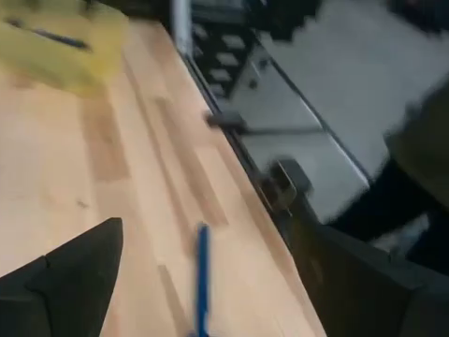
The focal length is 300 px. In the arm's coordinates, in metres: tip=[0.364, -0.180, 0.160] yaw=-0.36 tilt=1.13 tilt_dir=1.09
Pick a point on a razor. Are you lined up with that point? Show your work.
Razor: at (201, 282)
Where the gripper would land, going straight down: below the image
Error right in the image ≈ 0.049 m
Error up in the image ≈ 0.052 m
Image right, in the arm's axes = (cos(yaw), sin(yaw)) = (cos(-0.36), sin(-0.36)) = (0.936, -0.352)
Image up, in the arm's axes = (-sin(yaw), cos(yaw)) = (0.352, 0.936)
Move = error right × image right + error up × image up = 0.049 × (0.936, -0.352) + 0.052 × (0.352, 0.936) = (0.064, 0.031) m
Target = tip + move = (0.364, -0.180) + (0.064, 0.031) = (0.428, -0.149) m
Distance to move = √(0.064² + 0.031²) = 0.071 m
Lined up (within 0.02 m)? 0.071 ≥ 0.02, so no
